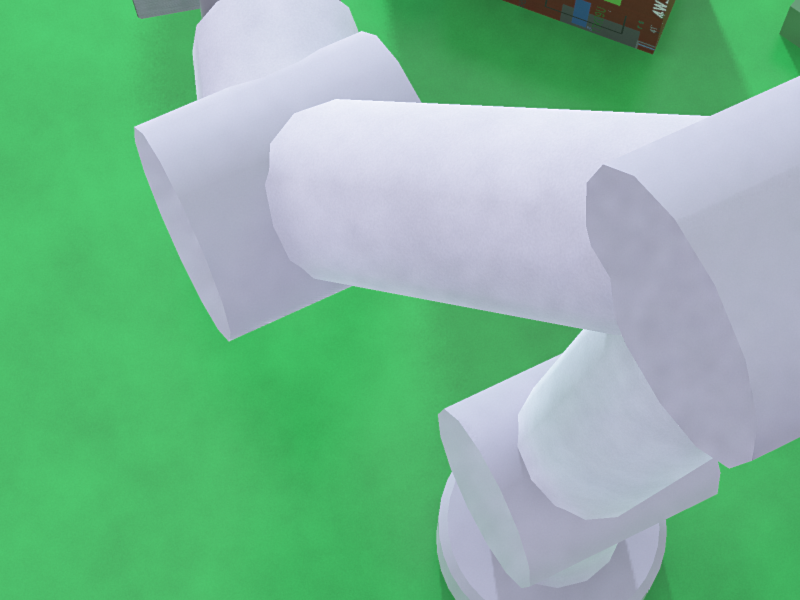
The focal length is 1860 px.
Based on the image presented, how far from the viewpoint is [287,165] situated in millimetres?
608

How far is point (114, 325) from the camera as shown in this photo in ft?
3.08

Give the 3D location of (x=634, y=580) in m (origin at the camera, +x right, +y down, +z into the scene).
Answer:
(0.108, 0.129, 0.855)

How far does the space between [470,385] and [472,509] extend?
141mm

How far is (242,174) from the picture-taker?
2.018 feet

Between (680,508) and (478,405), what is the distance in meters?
0.09

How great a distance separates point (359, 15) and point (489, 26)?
0.233 ft

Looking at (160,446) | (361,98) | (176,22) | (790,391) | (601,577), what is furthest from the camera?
(176,22)

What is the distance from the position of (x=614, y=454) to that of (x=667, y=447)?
0.125 ft

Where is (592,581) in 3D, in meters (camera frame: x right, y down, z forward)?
(0.089, 0.130, 0.855)

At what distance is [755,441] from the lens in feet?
1.43

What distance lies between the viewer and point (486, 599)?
0.85 meters

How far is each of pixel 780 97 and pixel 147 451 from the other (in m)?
0.52

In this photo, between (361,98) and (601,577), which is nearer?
(361,98)

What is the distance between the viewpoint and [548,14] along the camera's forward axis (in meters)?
1.01

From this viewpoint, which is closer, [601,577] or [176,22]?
[601,577]

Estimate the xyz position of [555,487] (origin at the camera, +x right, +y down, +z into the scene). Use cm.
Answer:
(5.9, 7.1, 70.8)

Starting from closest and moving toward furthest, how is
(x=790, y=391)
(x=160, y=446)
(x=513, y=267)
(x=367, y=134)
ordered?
(x=790, y=391), (x=513, y=267), (x=367, y=134), (x=160, y=446)

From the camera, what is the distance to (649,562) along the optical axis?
2.818ft

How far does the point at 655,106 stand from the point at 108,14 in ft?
0.98

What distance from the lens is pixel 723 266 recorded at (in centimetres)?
41.8

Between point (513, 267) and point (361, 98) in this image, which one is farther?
point (361, 98)

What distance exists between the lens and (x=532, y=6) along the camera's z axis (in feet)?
3.31
